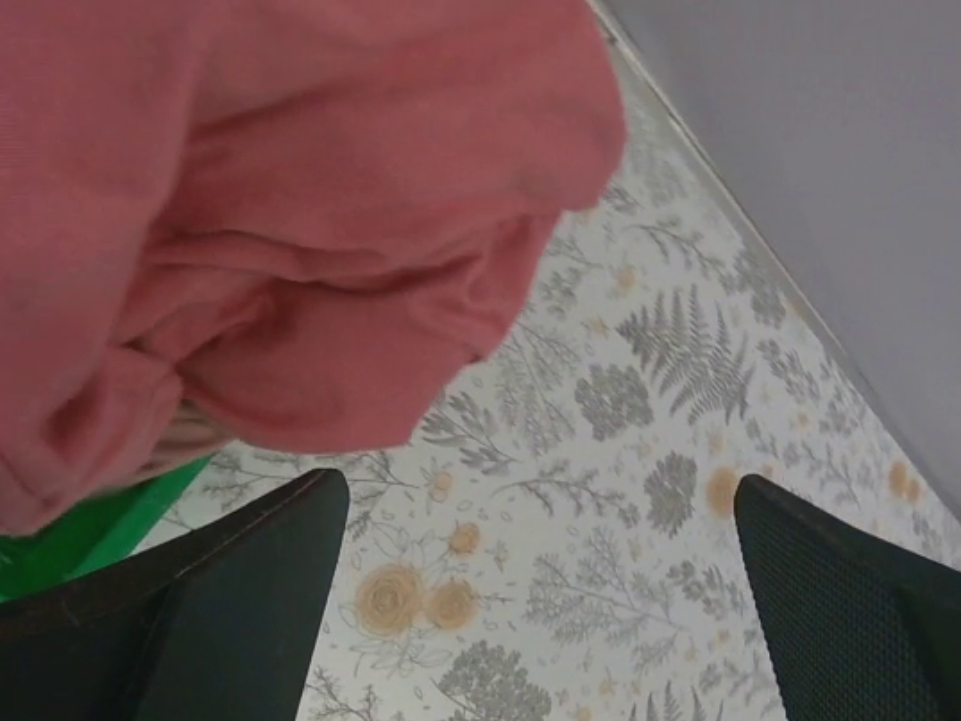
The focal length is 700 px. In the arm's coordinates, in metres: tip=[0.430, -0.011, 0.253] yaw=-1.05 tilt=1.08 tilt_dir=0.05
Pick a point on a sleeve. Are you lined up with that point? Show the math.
Sleeve: pixel (92, 54)
Where the gripper would land, going straight down: (221, 452)
Gap right in the image ≈ -0.078 m
Gap up in the image ≈ 0.081 m
Image right, in the arm's axes = (cos(yaw), sin(yaw)) = (cos(-1.05), sin(-1.05)) = (0.498, -0.867)
Image up, in the arm's axes = (-sin(yaw), cos(yaw)) = (0.867, 0.498)
Move = gap right · image right + gap up · image up = -0.078 · (0.498, -0.867) + 0.081 · (0.867, 0.498) = (0.031, 0.108) m
Goal = tip + move = (0.430, -0.011) + (0.031, 0.108) = (0.461, 0.097) m
Distance to move = √(0.031² + 0.108²) = 0.112 m
Lined up (within 0.02 m)? 0.112 ≥ 0.02, so no
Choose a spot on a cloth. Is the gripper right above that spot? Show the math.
Cloth: pixel (278, 192)
Where the gripper would land, going straight down: (221, 452)
Gap right in the image ≈ -0.031 m (measured parallel to the ground, though from here the point appears right of the landing spot)
Gap up in the image ≈ 0.074 m
Image right, in the arm's axes = (cos(yaw), sin(yaw)) = (cos(-1.05), sin(-1.05)) = (0.498, -0.867)
Image up, in the arm's axes = (-sin(yaw), cos(yaw)) = (0.867, 0.498)
Move = gap right · image right + gap up · image up = -0.031 · (0.498, -0.867) + 0.074 · (0.867, 0.498) = (0.049, 0.064) m
Goal = tip + move = (0.430, -0.011) + (0.049, 0.064) = (0.479, 0.053) m
Distance to move = √(0.049² + 0.064²) = 0.081 m
Lined up (within 0.02 m)? 0.081 ≥ 0.02, so no
